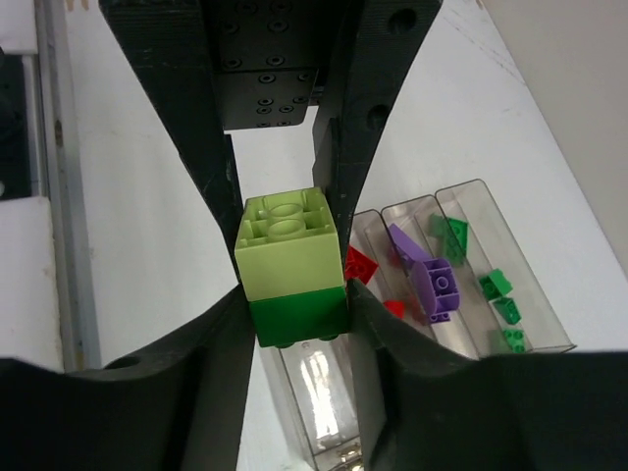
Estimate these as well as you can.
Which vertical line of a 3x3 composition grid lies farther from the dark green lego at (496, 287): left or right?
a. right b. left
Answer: b
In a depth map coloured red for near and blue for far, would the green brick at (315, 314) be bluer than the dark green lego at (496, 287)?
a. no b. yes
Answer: a
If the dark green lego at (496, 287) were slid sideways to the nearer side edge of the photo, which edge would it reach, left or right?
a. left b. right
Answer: b
